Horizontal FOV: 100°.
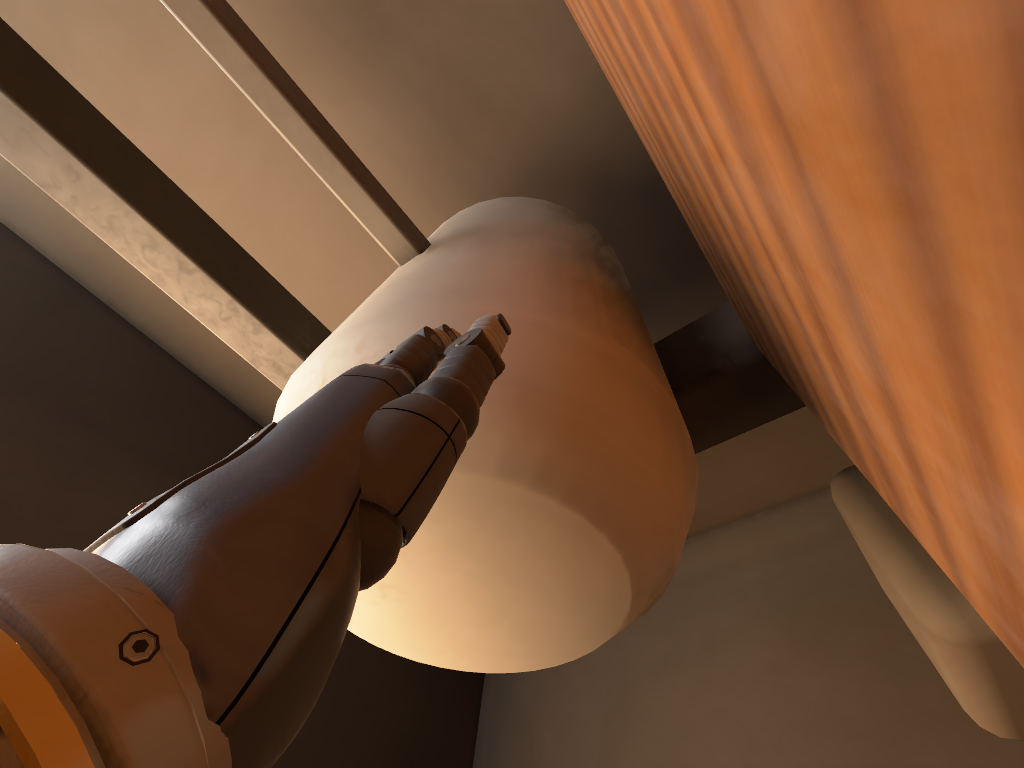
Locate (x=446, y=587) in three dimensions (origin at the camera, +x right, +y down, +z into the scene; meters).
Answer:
(-0.071, 0.219, 0.460)

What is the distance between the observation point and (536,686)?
2099mm

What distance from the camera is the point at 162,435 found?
1650mm

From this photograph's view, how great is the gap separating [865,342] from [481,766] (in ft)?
8.373

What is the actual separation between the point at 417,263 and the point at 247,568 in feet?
1.934

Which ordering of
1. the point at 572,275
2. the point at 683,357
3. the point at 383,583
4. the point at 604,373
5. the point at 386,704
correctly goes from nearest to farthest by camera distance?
the point at 604,373, the point at 383,583, the point at 572,275, the point at 683,357, the point at 386,704

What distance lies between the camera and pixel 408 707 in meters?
1.904

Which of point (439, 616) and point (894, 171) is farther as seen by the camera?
point (439, 616)

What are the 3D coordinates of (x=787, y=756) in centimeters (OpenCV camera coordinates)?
(88.8, 120.1, 137.6)

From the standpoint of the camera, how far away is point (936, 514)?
26.5cm

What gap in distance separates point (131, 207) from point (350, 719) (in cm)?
190.0

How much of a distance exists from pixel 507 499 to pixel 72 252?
2.145 m

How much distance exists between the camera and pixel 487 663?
545 millimetres

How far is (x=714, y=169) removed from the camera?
0.289 metres

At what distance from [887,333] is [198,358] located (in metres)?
2.225

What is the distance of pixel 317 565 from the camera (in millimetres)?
73

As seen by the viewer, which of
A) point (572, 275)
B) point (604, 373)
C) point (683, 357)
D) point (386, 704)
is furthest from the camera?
point (386, 704)

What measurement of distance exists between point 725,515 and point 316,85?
224.6 cm

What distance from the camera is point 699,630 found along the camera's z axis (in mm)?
1811

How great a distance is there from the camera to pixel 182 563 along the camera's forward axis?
0.205ft

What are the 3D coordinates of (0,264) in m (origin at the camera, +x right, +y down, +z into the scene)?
(-1.804, -0.421, 1.505)

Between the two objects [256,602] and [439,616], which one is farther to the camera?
[439,616]
